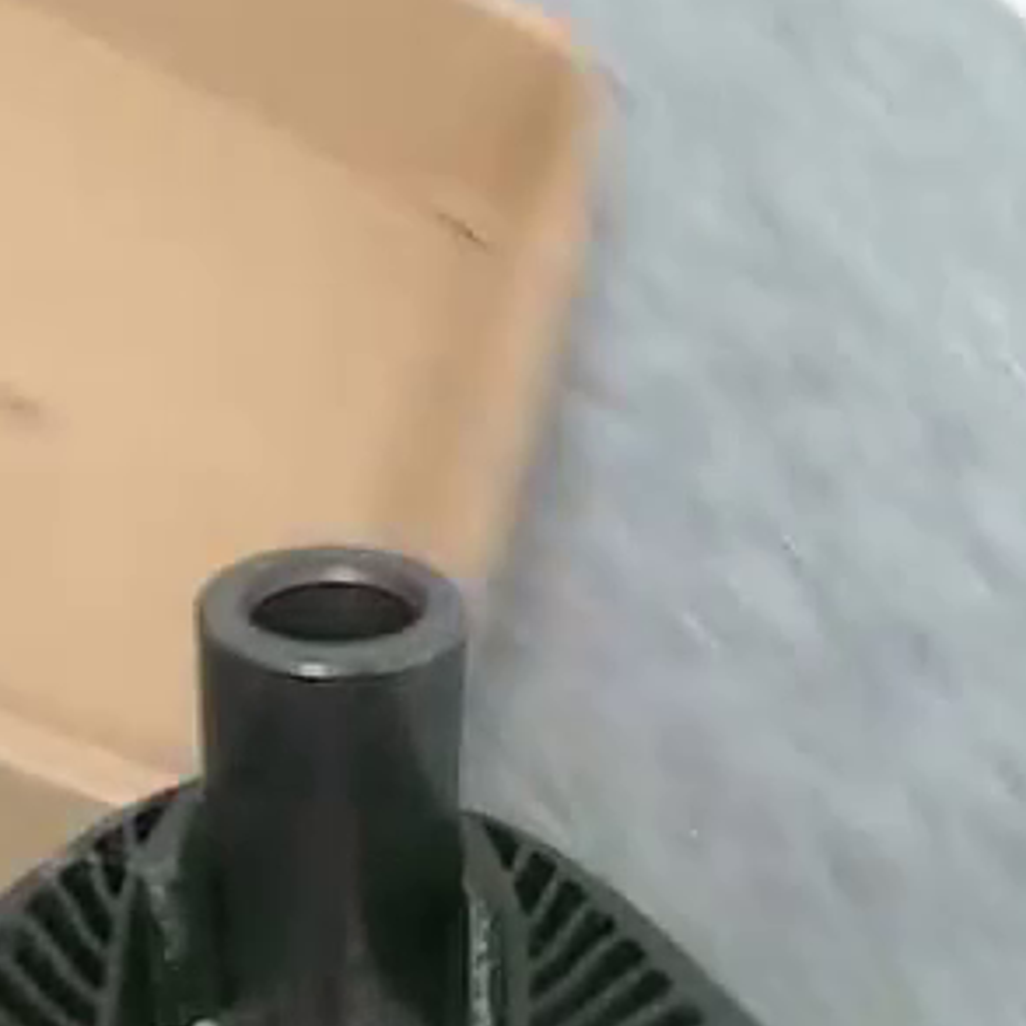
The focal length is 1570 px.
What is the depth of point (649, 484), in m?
0.312
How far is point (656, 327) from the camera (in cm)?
33.9
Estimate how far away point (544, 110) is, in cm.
29.5
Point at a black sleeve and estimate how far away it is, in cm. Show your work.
Pixel: (327, 807)
Edge pixels: (161, 819), (458, 810)
Size in pixels = √((458 - 161)² + (819 - 810)²) = 297 px
Actual size ≈ 2.3 cm
Depth = focal length · actual size / size in pixels = 1570 · 2.3 / 297 = 12.2 cm
